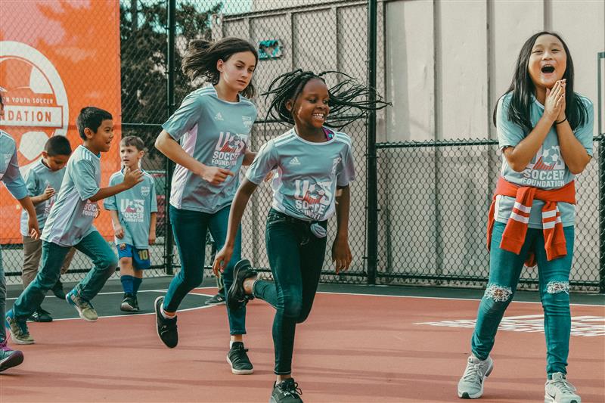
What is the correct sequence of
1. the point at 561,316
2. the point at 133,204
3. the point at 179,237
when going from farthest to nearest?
the point at 133,204 > the point at 179,237 > the point at 561,316

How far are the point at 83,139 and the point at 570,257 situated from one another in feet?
15.4

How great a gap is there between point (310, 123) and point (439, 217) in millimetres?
7445

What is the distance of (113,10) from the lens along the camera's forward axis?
12867mm

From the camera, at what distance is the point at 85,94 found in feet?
41.6

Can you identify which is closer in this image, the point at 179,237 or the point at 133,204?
the point at 179,237

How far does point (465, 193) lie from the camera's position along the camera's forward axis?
12180 mm

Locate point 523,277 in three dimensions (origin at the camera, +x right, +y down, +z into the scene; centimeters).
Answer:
(286, 99, 1180)

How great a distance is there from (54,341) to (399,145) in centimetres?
602

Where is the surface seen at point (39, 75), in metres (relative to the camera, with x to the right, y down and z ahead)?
(-3.56, -1.71, 12.38)

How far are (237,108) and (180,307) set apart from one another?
4.14 meters

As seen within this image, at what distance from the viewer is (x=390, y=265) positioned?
12812 millimetres

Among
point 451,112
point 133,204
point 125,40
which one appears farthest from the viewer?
point 125,40

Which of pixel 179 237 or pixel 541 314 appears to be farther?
pixel 541 314

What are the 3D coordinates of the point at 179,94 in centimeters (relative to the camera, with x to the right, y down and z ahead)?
(-233, -204, 1736)

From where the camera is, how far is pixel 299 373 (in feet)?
20.0

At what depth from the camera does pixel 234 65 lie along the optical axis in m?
6.34

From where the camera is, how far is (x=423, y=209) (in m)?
12.5

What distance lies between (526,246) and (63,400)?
9.18ft

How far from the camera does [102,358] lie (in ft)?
22.3

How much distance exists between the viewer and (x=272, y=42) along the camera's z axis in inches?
538

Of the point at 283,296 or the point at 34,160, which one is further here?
the point at 34,160

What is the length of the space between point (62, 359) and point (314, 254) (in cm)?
250
